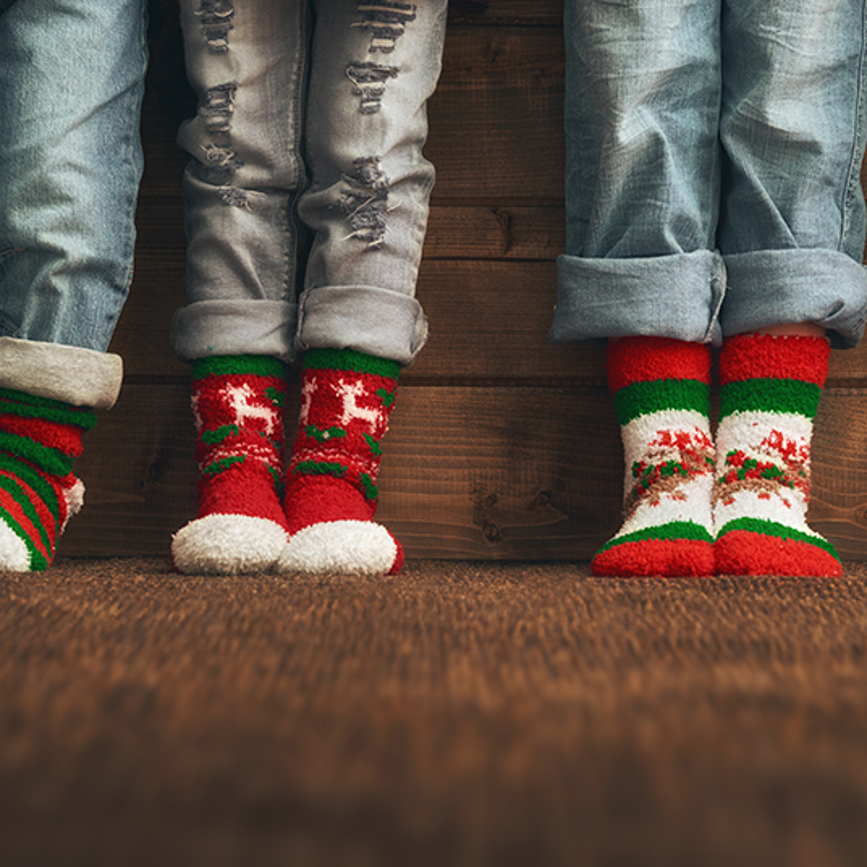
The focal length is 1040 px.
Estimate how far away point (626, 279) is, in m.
0.72
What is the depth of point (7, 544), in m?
0.67
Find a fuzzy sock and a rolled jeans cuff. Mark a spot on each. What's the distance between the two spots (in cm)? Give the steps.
Fuzzy sock: pixel (662, 458), depth ≈ 72.9 cm
Rolled jeans cuff: pixel (639, 298), depth ≈ 71.7 cm
Gap across the image ≈ 11.2 cm
Depth gap = 72.9 − 71.7 = 1.2 cm
Distance = √(gap across the image² + depth gap²) = √(11.2² + 1.2²) = 11.3 cm
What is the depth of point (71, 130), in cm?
71.6
